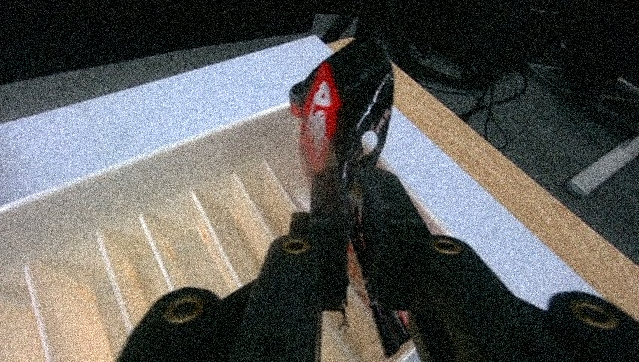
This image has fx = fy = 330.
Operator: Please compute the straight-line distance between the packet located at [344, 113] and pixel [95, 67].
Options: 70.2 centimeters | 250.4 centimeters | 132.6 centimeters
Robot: 132.6 centimeters
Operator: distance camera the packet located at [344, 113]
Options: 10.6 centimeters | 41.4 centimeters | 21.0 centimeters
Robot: 10.6 centimeters
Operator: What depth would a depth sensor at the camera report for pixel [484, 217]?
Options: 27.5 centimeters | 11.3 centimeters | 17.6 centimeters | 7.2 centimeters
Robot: 27.5 centimeters
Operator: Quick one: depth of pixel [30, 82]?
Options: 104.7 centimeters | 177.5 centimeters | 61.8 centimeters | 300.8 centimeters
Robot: 104.7 centimeters
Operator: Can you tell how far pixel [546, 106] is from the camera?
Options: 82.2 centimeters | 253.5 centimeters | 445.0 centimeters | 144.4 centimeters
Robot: 144.4 centimeters
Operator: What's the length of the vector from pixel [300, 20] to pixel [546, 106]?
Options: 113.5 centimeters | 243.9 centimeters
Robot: 113.5 centimeters
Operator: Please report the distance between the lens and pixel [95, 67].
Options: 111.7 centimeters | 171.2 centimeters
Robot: 111.7 centimeters
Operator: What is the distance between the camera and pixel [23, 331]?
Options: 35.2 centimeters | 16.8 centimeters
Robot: 16.8 centimeters
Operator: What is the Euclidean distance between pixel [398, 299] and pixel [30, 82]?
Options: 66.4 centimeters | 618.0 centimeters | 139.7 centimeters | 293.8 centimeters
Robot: 139.7 centimeters
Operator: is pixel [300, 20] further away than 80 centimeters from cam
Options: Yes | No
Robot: Yes
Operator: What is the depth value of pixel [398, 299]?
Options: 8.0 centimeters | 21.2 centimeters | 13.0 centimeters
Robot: 8.0 centimeters
